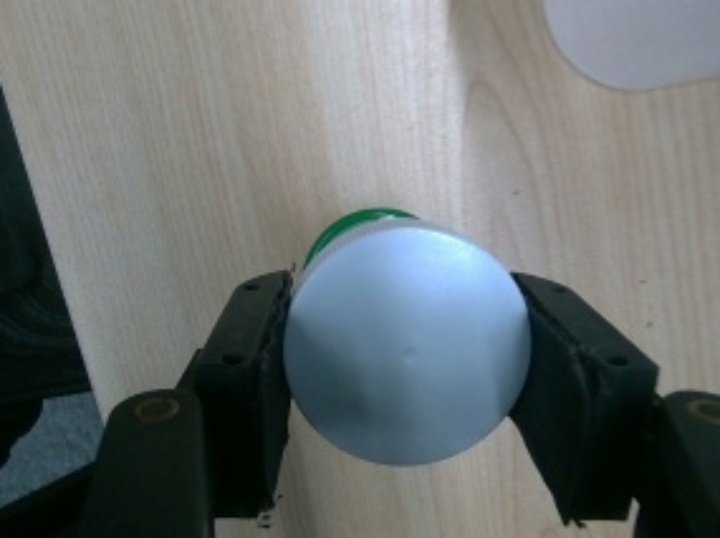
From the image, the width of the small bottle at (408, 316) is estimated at 4 cm.
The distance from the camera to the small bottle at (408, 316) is 9 cm.
